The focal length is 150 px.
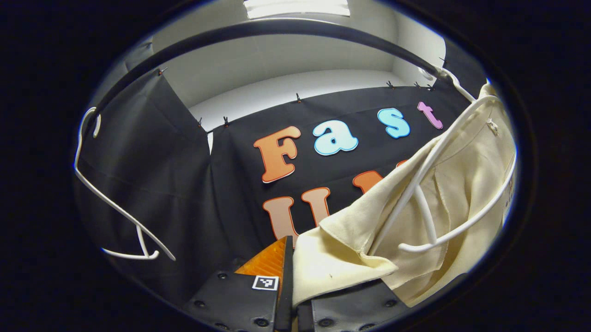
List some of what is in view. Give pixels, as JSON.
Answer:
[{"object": "black rail", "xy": [277, 28]}, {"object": "tilted white hanger", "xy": [414, 184]}, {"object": "cream jacket", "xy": [461, 184]}, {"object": "empty white hanger", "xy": [115, 207]}]

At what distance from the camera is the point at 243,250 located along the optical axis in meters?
0.592

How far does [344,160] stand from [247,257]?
721 millimetres

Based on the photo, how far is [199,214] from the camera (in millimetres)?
587

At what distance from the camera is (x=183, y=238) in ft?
1.369

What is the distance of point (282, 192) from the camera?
26.61 inches

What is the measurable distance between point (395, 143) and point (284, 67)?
174.3 cm

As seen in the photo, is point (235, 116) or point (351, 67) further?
point (351, 67)

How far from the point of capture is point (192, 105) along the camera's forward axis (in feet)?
5.264

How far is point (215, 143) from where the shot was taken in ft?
3.070

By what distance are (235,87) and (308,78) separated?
0.992 m

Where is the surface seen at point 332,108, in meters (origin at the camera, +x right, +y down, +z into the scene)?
(0.225, -0.410, 0.807)

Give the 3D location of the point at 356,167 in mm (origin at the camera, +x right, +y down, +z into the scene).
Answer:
(279, -3, 632)

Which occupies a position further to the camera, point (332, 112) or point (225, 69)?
point (225, 69)

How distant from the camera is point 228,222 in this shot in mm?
668

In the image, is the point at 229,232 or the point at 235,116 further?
the point at 235,116

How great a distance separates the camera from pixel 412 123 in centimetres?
60.4

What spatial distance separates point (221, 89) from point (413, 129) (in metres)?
2.149
